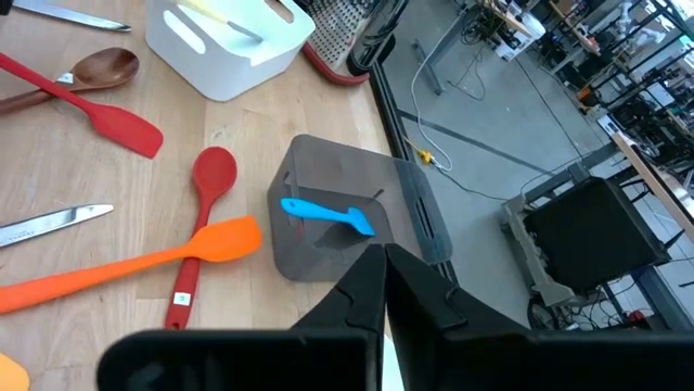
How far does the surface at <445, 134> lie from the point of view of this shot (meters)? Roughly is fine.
2.8
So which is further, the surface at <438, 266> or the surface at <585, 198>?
surface at <585, 198>
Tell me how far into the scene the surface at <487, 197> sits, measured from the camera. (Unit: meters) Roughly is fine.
2.6
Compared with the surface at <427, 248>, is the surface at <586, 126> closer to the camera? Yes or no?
no
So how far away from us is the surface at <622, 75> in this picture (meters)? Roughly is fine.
4.8
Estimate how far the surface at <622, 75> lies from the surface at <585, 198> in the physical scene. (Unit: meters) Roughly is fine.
4.0
